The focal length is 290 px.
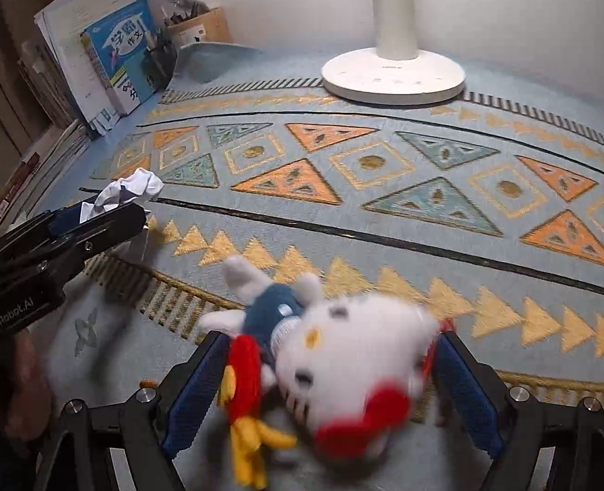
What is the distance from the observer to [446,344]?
90 mm

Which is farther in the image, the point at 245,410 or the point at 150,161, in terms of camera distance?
the point at 150,161

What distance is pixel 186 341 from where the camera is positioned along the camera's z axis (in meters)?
0.143

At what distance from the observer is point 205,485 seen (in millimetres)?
95

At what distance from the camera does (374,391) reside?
77 mm

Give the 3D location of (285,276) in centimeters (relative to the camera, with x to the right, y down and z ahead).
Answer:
(-0.9, 1.7, 15.2)

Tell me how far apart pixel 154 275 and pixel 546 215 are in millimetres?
262

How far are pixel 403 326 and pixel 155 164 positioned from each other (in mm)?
281

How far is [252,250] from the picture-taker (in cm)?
16.8

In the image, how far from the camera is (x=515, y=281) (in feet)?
0.386

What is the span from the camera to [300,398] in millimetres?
85

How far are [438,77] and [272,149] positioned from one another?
7.04 inches

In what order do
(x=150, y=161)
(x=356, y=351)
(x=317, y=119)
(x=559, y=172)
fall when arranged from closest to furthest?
(x=356, y=351)
(x=559, y=172)
(x=317, y=119)
(x=150, y=161)

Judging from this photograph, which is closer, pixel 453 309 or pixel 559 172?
pixel 453 309

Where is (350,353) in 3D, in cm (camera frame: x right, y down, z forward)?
(1.5, 3.4, 8.5)

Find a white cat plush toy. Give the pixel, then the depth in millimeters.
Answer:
[344,359], 84 millimeters

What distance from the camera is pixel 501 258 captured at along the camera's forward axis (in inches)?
5.01

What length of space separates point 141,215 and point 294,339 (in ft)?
0.358
